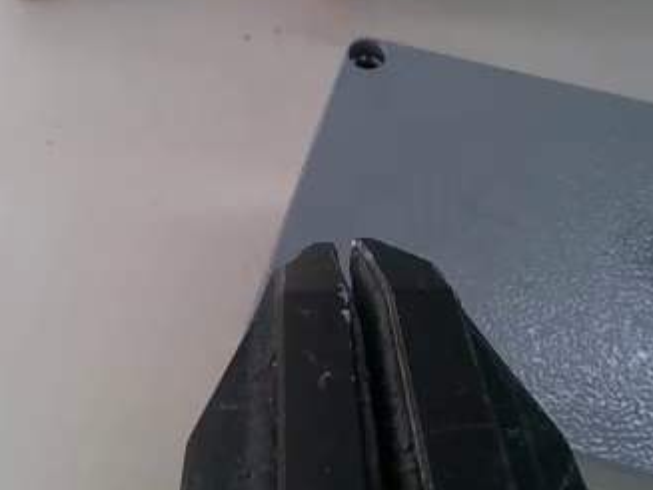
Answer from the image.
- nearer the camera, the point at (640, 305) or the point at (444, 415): The point at (444, 415).
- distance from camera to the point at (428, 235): 0.133m.
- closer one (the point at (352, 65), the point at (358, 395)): The point at (358, 395).
